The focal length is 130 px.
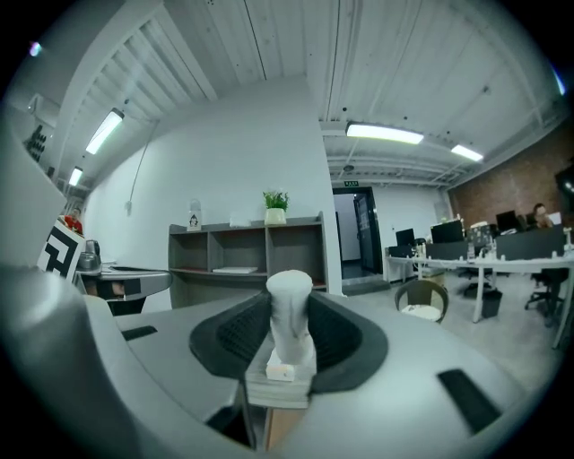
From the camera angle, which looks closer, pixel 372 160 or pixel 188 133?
pixel 188 133

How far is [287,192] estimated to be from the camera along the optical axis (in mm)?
740

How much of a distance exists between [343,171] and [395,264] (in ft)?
8.716

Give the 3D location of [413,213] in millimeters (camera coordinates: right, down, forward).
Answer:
(3475, -408, 2981)

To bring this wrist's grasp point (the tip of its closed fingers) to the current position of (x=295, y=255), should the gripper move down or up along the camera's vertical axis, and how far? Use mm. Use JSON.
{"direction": "down", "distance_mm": 83}

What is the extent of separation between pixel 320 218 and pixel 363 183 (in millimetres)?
3475

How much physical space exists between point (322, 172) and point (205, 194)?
0.743 m

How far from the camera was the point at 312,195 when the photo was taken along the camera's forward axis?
0.726 m

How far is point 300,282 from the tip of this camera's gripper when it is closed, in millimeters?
18

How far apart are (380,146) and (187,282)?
325.1 centimetres

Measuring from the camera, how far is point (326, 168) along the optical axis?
74.6 cm

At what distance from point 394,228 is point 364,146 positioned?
88.15 inches

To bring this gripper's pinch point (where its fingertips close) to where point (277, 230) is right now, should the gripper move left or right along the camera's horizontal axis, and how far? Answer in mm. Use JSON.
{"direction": "left", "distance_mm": 51}

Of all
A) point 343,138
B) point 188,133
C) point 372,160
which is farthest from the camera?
point 372,160

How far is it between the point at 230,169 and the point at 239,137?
28.0 centimetres

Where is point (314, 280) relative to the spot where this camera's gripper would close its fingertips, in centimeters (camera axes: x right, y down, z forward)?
(13.2, 20.3, 53.5)

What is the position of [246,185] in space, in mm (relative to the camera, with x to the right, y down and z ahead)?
(-256, -259, 768)

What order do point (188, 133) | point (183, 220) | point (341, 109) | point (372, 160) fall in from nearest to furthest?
1. point (183, 220)
2. point (188, 133)
3. point (341, 109)
4. point (372, 160)

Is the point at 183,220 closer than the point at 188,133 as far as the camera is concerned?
Yes

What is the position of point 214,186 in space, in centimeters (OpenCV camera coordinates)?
(-47.8, -26.7, 78.8)

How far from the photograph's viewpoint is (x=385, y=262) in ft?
9.635

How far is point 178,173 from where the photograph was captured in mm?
853

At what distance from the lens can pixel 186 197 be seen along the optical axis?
2.635 ft

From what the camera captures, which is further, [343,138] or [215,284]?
[343,138]

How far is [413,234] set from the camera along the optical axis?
82.79 inches

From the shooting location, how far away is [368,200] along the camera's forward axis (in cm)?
336.9

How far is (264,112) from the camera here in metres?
0.864
